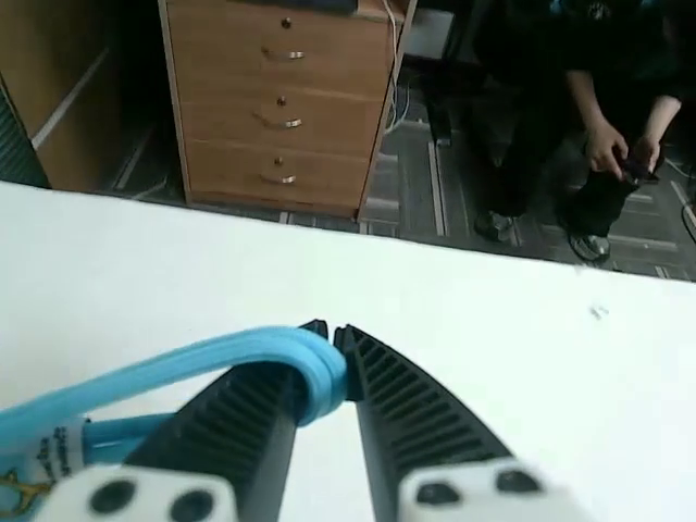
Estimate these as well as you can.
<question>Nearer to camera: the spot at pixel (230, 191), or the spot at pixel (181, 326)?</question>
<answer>The spot at pixel (181, 326)</answer>
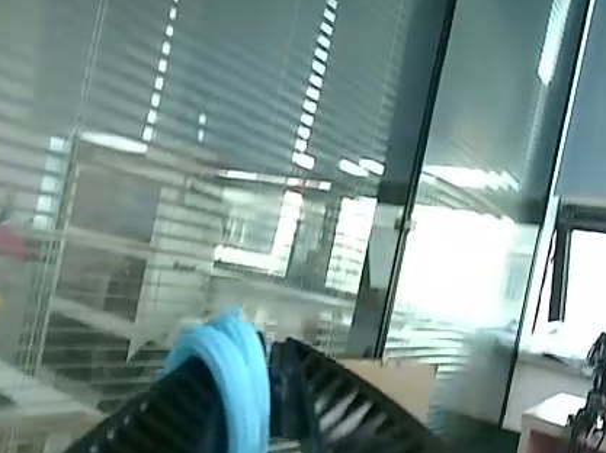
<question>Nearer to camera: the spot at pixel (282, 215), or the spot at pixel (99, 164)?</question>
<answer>The spot at pixel (99, 164)</answer>
